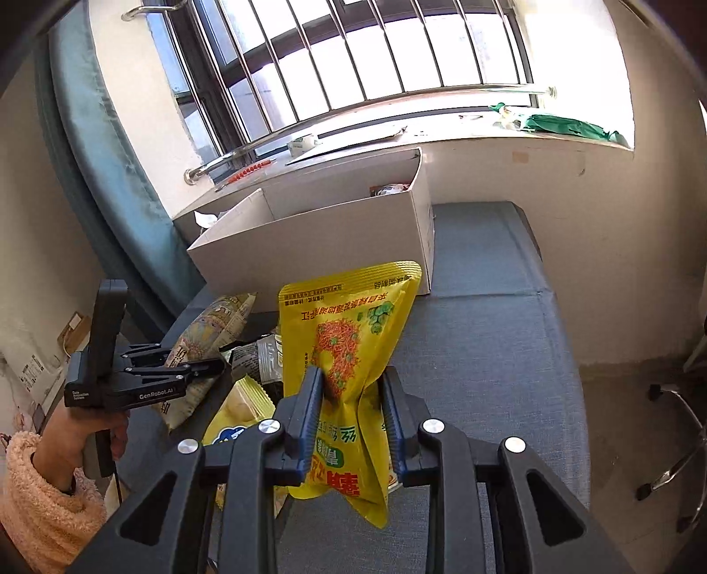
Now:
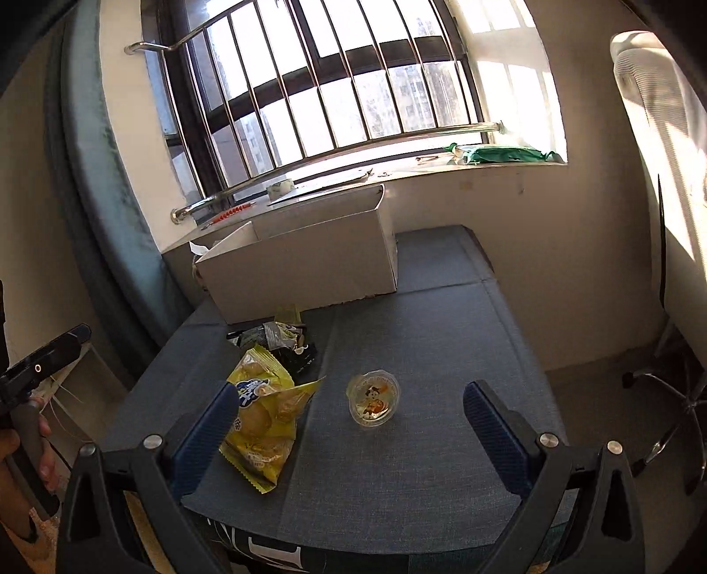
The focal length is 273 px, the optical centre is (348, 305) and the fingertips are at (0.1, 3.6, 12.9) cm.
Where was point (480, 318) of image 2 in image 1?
[531, 346]
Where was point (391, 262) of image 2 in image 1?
[426, 256]
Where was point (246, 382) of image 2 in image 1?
[232, 430]
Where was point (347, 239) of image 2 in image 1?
[371, 230]
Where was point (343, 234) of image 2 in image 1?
[366, 223]
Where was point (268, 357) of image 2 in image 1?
[259, 395]
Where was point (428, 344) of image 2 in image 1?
[465, 374]
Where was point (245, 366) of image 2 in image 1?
[231, 407]
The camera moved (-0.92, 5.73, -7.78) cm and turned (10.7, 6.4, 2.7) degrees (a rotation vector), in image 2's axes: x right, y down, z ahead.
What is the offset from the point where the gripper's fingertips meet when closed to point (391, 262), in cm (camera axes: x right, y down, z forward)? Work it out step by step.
Same point in image 1: (426, 256)
Lens distortion: small
Without the rotation = (426, 256) rotated by (-10.7, -6.4, -2.7) degrees = (392, 305)
Shift in y = 305 − 262 = 43 px
Pixels from centre = 305 − 305 = 0 px
Depth = (focal length × move down − pixels from centre × move ahead) / shift = (273 × 5.73 − 0 × (-7.78)) / 43 = (1564.29 − 0) / 43 = 1564.29 / 43 = 36.4 cm
Right of the camera ≈ 5.9 cm
Down from the camera ≈ -5.8 cm
Offset = (right, down, depth) − fingertips = (5.9, -5.8, 36.4) − (0.1, 3.6, 12.9) = (5.8, -9.4, 23.5) cm
Between the fingers? no
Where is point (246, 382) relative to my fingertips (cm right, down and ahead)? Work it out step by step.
Same point in image 1: (232, 430)
Lens distortion: too large to triangulate
Depth ≈ 21.6 cm
Right of the camera ≈ -8.7 cm
Down from the camera ≈ 6.6 cm
Offset = (right, down, depth) − fingertips = (-8.7, 6.6, 21.6) − (0.1, 3.6, 12.9) = (-8.8, 3.0, 8.7) cm
Between the fingers? no
